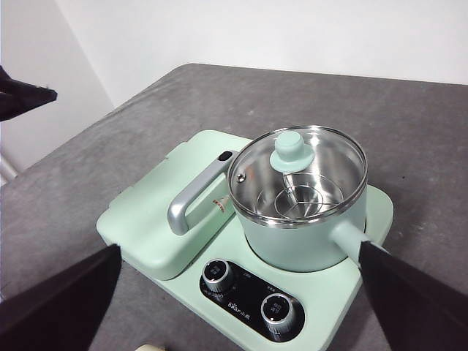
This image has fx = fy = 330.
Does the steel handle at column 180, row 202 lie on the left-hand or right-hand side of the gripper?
left

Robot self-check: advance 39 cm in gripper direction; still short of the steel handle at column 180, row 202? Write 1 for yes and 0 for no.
0

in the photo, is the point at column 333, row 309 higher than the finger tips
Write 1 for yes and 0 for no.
0

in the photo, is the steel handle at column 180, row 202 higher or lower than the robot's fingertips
higher

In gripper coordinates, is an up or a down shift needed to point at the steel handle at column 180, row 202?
down

